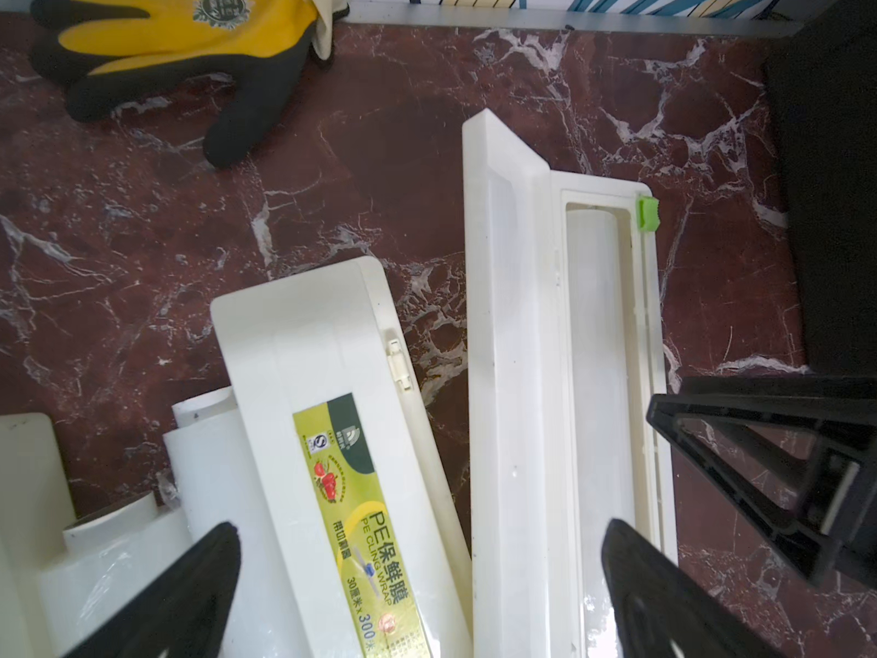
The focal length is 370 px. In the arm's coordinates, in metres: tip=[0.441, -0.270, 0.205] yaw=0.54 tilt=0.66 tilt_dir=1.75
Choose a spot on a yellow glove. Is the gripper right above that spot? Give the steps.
Yellow glove: pixel (180, 34)
Spot straight below the gripper: (369, 463)
Offset right in the image ≈ -0.125 m
Offset up in the image ≈ 0.257 m
Image right, in the arm's axes = (cos(yaw), sin(yaw)) = (cos(0.54), sin(0.54)) = (0.858, 0.514)
Image up, in the arm's axes = (-sin(yaw), cos(yaw)) = (-0.514, 0.858)
Move = offset right * image right + offset up * image up = -0.125 * (0.858, 0.514) + 0.257 * (-0.514, 0.858) = (-0.239, 0.156) m
Target = tip + move = (0.441, -0.270) + (-0.239, 0.156) = (0.202, -0.114) m
Length of the move = sqrt((-0.239)^2 + 0.156^2) = 0.285 m
Lined up (within 0.02 m)? 0.285 >= 0.02, so no
